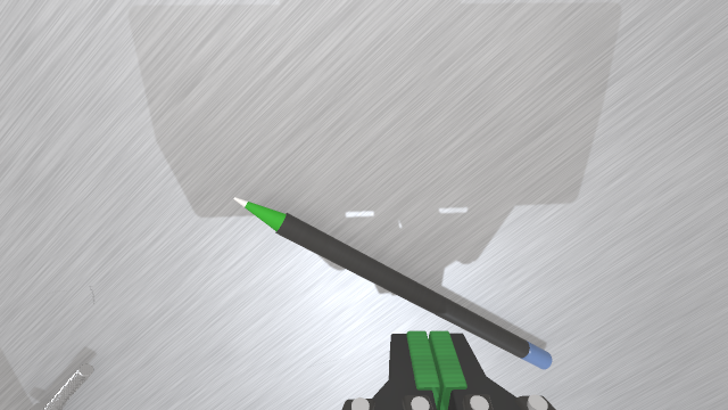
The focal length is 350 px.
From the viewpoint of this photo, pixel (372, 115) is 4.2 in away.
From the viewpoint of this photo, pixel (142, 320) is 5.1 in away.
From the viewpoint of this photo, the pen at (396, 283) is 4.9 in away.
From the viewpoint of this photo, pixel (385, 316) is 5.4 in away.
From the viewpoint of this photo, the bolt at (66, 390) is 5.1 in away.
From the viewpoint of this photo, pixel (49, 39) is 3.7 in away.
